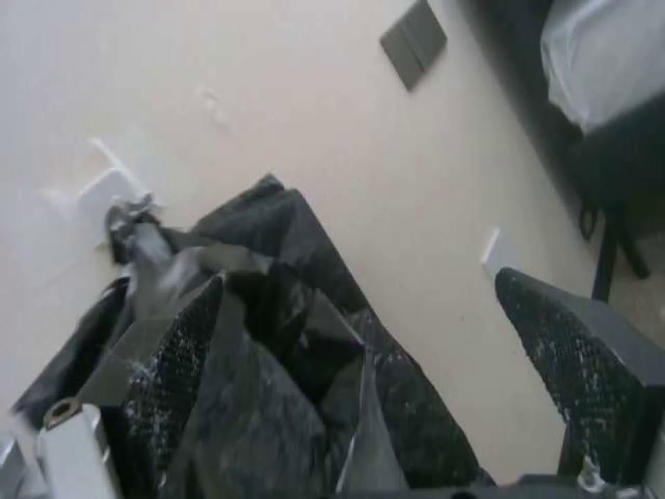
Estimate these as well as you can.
Which is farther away in this picture, the spot at [488, 337] or the spot at [102, 27]?
Answer:
the spot at [488, 337]
Which is farther away in this picture, the spot at [70, 311] or the spot at [507, 159]?
Answer:
the spot at [507, 159]
Which is farther away in this picture, the spot at [361, 77] or the spot at [60, 185]?
Answer:
the spot at [361, 77]
How far is the spot at [406, 317] from where the picture was taken? (Unit: mm)
Answer:
520 millimetres
Now find how far the spot at [102, 27] is from the spot at [488, 337]. (Unit: mm)
Answer:
666 millimetres
